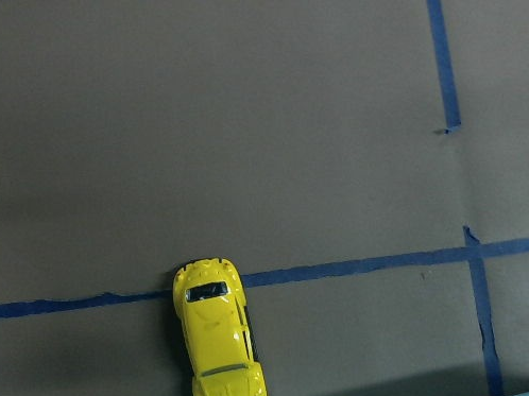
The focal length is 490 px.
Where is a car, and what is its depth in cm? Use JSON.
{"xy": [209, 299], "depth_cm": 30.3}
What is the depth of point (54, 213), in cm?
34.3
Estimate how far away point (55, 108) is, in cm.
34.6
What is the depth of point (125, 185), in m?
0.34
